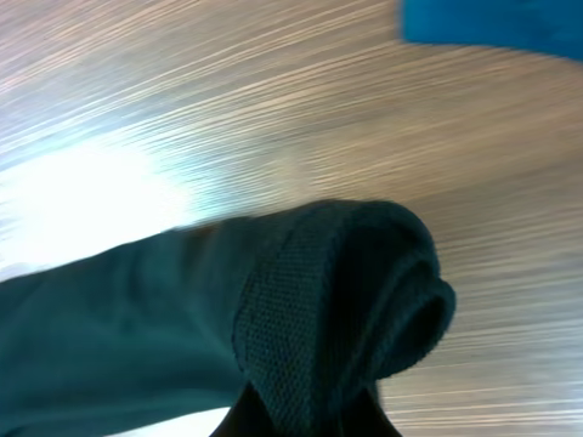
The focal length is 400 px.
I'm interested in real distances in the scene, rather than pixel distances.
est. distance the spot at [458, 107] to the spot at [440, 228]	68 mm
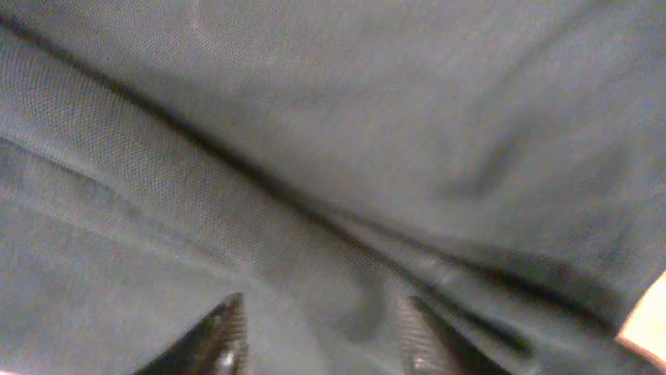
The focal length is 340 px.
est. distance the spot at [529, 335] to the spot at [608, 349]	35 mm
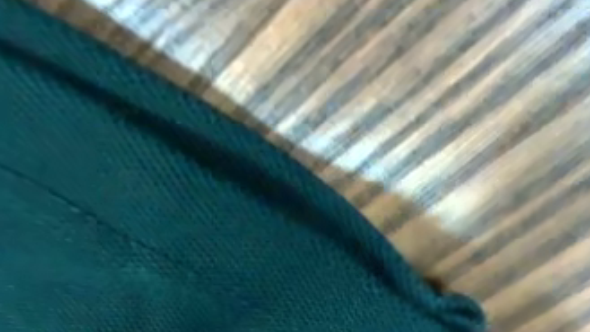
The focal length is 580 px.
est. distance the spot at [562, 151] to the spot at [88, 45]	58 mm
